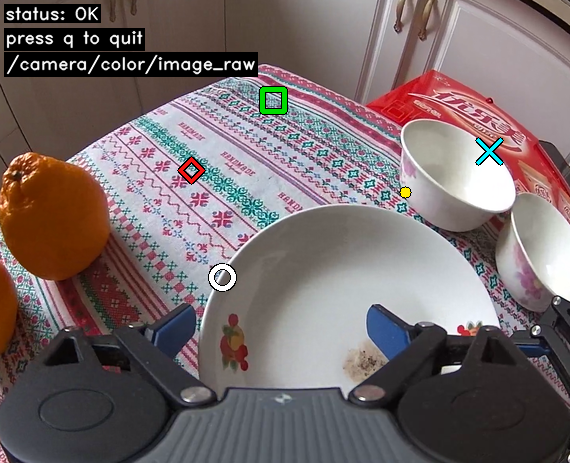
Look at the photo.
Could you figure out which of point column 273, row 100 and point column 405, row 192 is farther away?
point column 273, row 100
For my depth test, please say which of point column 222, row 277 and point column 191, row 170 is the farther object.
point column 191, row 170
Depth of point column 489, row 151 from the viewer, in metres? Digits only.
0.221
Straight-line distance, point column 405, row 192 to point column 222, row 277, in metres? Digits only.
0.162
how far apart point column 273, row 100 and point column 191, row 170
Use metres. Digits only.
0.143
